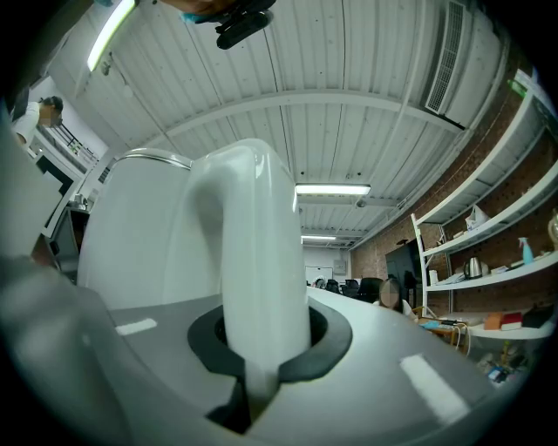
From the lens, point (360, 226) is about 394 cm away.
From the lens, point (350, 202) is about 259 cm away.
From the lens, point (301, 179) is about 241 cm away.
From the lens, point (368, 263) is about 362 cm away.
From the lens, point (315, 218) is about 379 cm away.
